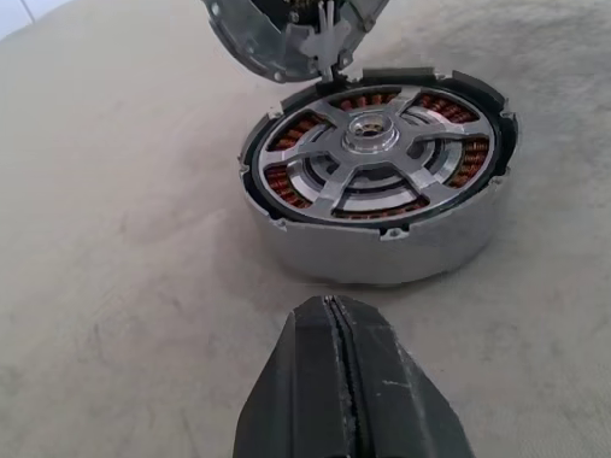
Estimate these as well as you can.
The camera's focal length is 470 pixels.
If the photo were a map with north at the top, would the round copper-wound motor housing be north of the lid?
No.
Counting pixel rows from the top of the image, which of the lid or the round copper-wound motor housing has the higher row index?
The round copper-wound motor housing.
